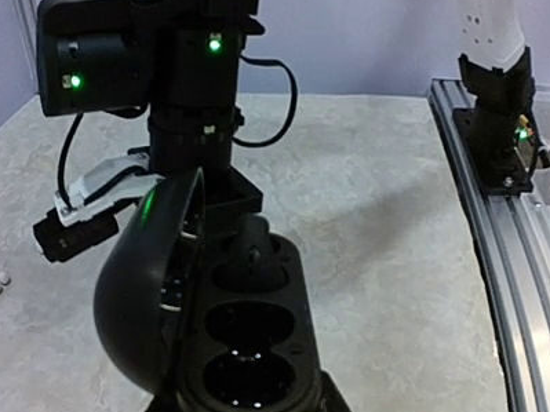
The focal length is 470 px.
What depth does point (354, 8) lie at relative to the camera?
689mm

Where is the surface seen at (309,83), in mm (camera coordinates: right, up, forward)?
(60, 209, 781)

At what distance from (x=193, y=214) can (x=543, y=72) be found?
2.645 ft

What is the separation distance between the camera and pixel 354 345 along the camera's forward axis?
1.223ft

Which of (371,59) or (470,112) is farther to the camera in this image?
(371,59)

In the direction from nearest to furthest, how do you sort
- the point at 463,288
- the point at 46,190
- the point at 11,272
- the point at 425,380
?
the point at 425,380, the point at 463,288, the point at 11,272, the point at 46,190

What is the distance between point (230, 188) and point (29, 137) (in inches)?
20.16

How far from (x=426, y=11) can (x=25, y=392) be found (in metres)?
0.73

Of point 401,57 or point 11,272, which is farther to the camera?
point 401,57

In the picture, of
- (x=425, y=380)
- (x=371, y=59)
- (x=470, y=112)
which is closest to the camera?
(x=425, y=380)

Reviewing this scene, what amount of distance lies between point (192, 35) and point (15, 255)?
354mm

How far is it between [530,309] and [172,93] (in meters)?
0.35

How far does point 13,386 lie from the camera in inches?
13.20

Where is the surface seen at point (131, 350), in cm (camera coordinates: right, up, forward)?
(-2.1, -2.2, 6.5)

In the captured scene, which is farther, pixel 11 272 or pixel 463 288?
pixel 11 272

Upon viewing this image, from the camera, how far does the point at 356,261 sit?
447 mm

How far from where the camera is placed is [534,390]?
0.32 meters

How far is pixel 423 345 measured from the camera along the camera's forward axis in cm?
36.8

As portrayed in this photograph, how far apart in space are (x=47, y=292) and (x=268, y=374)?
0.41 meters

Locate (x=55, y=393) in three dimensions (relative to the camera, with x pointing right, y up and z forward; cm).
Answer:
(-17.4, -15.8, 33.5)

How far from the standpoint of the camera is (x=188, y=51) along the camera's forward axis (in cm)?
24.8

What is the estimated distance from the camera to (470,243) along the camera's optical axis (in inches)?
17.96

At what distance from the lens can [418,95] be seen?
77.2cm
